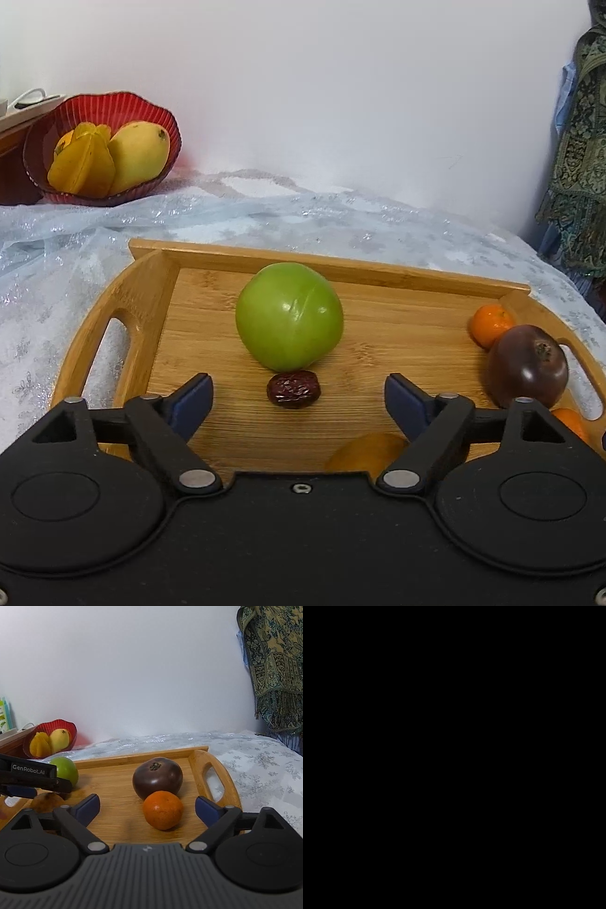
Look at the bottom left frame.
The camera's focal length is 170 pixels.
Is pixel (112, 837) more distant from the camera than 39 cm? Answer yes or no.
No.
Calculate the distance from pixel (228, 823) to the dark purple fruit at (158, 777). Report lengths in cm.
approx 13.7 cm
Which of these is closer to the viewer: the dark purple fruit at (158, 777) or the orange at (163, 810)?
The orange is nearer.
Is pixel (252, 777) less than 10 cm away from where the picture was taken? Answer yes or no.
No.
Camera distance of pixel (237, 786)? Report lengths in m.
About 0.238 m from the camera.
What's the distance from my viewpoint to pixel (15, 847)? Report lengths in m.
0.044 m or so.
